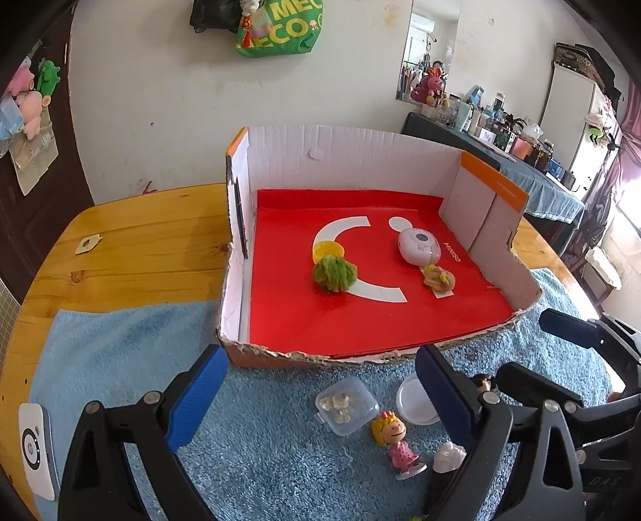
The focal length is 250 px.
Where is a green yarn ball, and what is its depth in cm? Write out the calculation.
Location: (335, 273)
Opposite edges: (317, 263), (352, 284)
Size in pixels = √((352 - 317)² + (284 - 263)²) = 41 px
True size ≈ 3.4 cm
Depth = focal length · true size / size in pixels = 250 · 3.4 / 41 = 20.7 cm
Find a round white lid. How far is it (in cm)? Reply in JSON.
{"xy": [415, 407], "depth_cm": 14.9}
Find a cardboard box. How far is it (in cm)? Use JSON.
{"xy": [481, 209], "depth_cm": 24.8}
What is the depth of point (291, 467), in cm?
11.7
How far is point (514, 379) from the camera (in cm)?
8.7
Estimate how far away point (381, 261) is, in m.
0.248
